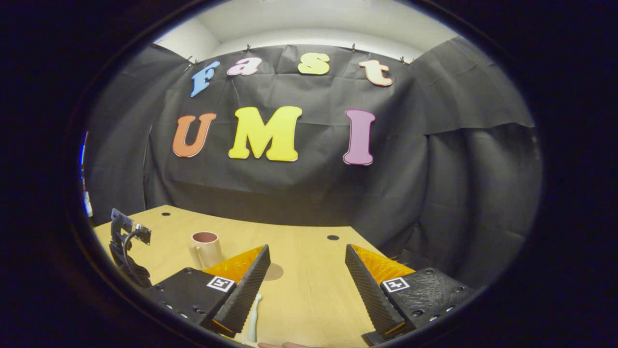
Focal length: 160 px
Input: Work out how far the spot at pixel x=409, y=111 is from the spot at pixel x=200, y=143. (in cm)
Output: 124.7 cm
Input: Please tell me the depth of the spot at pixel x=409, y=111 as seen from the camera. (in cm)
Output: 68.4 cm
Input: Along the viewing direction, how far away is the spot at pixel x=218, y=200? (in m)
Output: 0.724 m
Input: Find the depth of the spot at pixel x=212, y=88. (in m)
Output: 0.748 m
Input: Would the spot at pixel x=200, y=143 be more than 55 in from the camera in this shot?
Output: no
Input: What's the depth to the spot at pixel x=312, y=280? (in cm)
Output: 31.8 cm
